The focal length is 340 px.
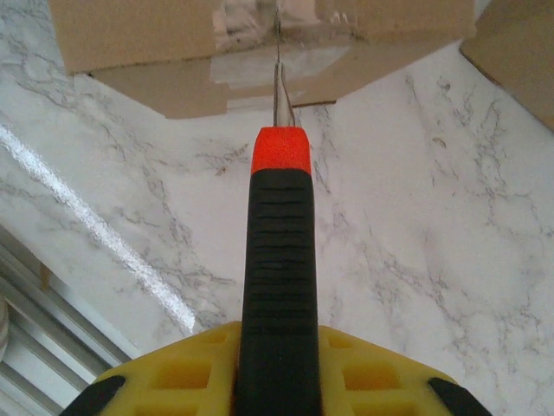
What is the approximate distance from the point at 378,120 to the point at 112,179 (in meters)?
0.217

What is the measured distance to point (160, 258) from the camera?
0.275 metres

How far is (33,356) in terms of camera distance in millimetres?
274

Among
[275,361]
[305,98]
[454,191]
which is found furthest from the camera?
[454,191]

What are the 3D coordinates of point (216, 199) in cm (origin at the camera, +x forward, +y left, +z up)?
(27.4, 4.8, 0.9)

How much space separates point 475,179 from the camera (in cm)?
30.4

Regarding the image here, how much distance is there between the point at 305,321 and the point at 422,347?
31.5cm

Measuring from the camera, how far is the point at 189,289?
0.283 metres

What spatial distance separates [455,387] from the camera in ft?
0.213

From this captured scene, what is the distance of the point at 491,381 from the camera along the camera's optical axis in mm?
345

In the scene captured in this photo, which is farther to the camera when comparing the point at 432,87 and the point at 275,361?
the point at 432,87

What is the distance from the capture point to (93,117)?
0.250m

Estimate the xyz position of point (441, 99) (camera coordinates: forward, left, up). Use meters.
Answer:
(0.286, -0.139, 0.094)

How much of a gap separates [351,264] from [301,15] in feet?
0.754

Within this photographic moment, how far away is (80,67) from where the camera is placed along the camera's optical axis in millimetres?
98

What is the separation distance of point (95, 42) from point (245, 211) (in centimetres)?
19.0

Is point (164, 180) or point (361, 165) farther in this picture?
point (361, 165)

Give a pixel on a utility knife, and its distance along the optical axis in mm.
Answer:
(279, 260), 69 mm

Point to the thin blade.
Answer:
(282, 95)
